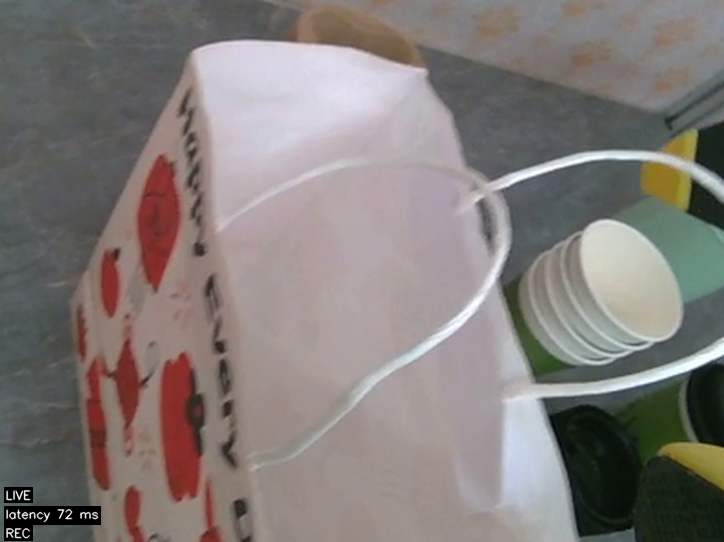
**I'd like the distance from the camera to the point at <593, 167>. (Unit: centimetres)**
82.7

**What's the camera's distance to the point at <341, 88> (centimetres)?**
30.4

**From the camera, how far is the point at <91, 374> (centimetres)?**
40.1

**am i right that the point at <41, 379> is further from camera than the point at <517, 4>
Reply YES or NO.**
NO

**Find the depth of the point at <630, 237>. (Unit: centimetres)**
52.6

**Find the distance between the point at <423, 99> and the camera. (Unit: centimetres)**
30.2

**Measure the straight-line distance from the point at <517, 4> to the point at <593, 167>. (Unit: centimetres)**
20.2

